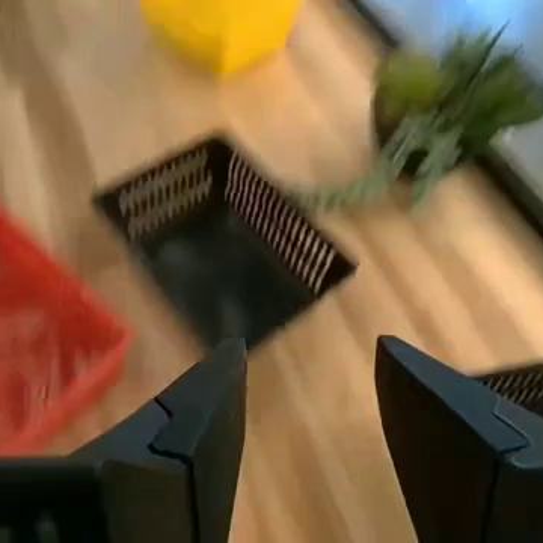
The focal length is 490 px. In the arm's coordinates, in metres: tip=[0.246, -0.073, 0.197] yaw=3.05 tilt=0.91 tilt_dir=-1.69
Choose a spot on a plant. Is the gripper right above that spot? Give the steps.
Plant: pixel (451, 98)
Spot straight below the gripper: (268, 495)
Offset right in the picture ≈ 0.132 m
Offset up in the picture ≈ 0.265 m
Picture right, in the arm's axes = (cos(yaw), sin(yaw)) = (cos(3.05), sin(3.05)) = (-0.996, 0.091)
Picture up, in the arm's axes = (-sin(yaw), cos(yaw)) = (-0.091, -0.996)
Move = offset right × picture right + offset up × picture up = 0.132 × (-0.996, 0.091) + 0.265 × (-0.091, -0.996) = (-0.156, -0.252) m
Target = tip + move = (0.246, -0.073) + (-0.156, -0.252) = (0.090, -0.325) m
Distance to move = √((-0.156)² + (-0.252)²) = 0.296 m
Lined up (within 0.02 m)? 0.296 ≥ 0.02, so no
